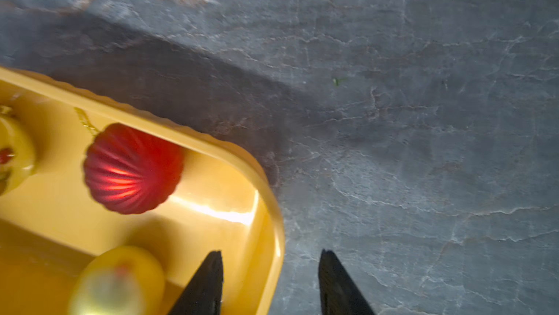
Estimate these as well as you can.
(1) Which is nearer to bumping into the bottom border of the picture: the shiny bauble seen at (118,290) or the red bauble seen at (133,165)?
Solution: the shiny bauble
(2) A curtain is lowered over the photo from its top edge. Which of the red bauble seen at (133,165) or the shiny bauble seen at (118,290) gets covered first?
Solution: the red bauble
